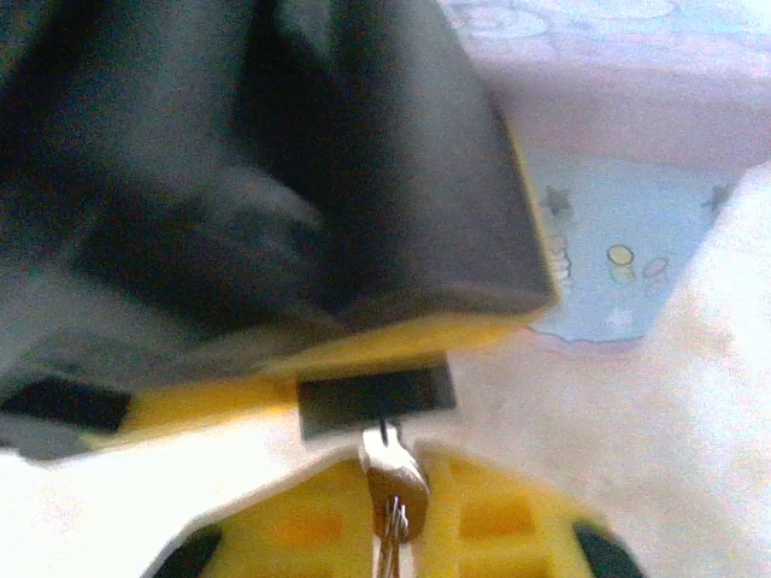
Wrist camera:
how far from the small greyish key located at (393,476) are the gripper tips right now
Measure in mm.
16 mm.
